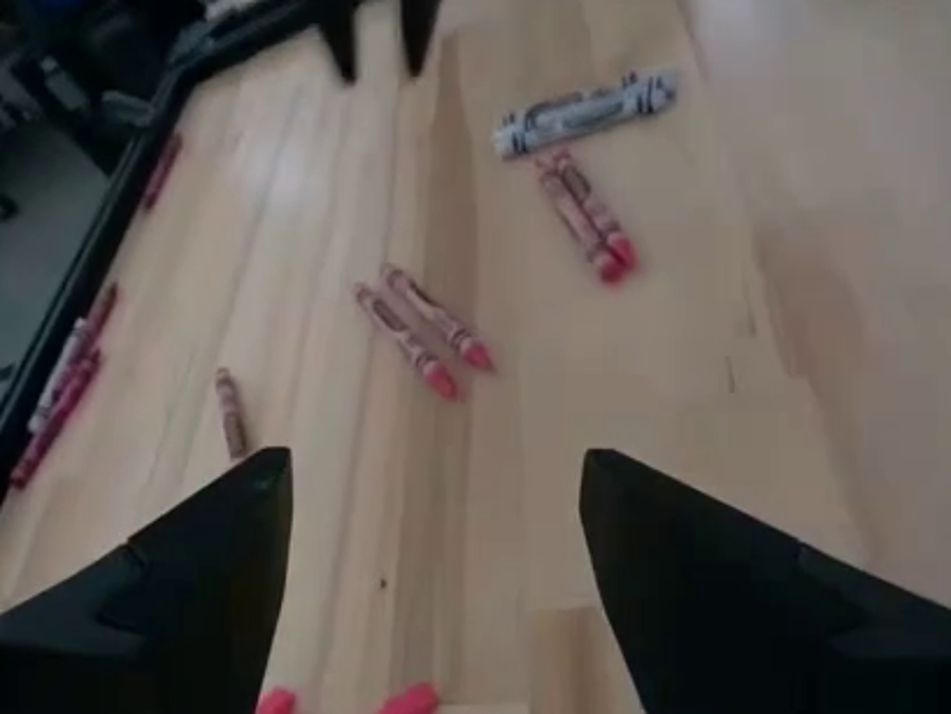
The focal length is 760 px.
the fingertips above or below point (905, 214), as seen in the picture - below
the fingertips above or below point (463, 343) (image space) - below
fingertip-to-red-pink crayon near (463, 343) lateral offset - 0.021 m to the right
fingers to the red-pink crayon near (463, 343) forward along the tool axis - 0.192 m
